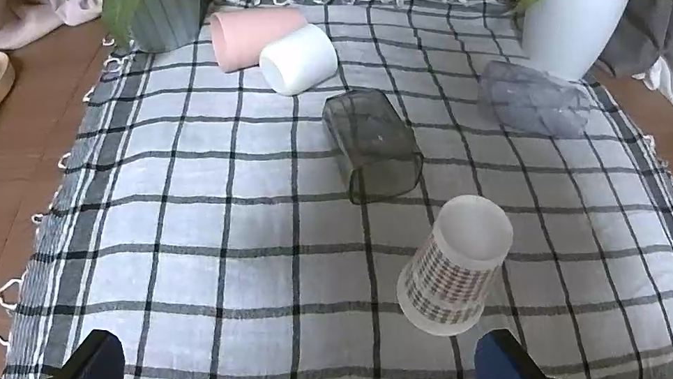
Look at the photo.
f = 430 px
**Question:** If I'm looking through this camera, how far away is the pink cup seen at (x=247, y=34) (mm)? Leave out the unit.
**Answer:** 445

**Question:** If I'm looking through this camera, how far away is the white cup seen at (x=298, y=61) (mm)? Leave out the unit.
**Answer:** 426

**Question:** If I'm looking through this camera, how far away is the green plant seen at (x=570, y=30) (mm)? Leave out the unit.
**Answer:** 432

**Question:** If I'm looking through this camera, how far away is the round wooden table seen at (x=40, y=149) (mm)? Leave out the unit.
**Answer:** 437

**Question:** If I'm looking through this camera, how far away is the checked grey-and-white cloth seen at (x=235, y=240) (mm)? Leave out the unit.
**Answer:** 355

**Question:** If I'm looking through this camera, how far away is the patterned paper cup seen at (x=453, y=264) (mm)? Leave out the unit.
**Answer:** 246

